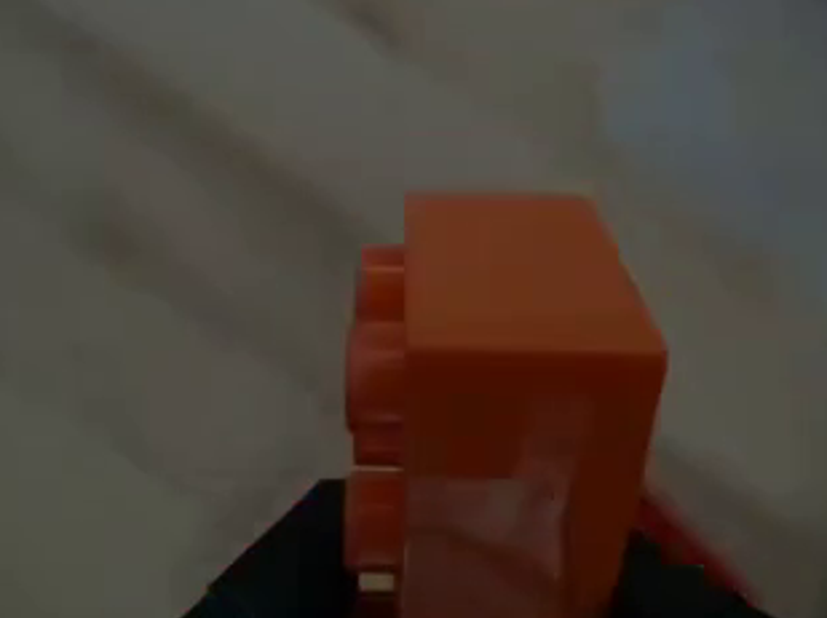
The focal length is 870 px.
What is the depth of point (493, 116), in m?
0.24
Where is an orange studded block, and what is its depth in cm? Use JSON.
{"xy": [507, 349], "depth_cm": 6.5}
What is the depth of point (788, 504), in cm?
26.9
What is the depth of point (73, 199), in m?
0.24
